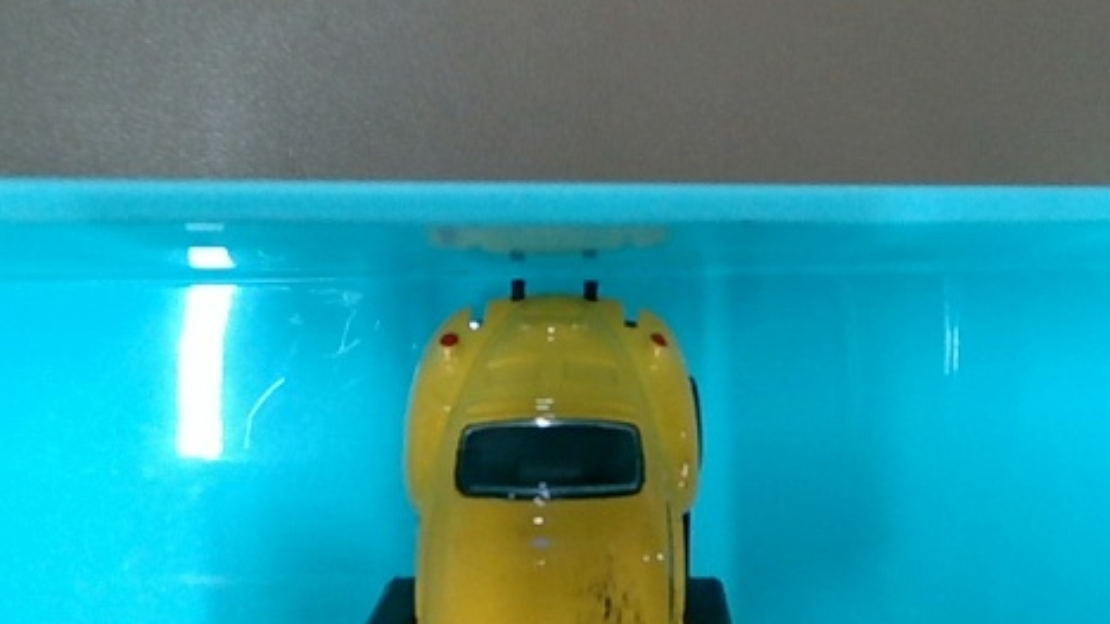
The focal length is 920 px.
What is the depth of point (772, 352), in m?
0.200
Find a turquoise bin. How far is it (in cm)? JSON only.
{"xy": [1032, 473], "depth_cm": 21.6}
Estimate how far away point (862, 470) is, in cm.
20.5
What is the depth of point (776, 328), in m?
0.201
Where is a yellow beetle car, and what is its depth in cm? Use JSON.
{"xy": [551, 411], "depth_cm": 13.2}
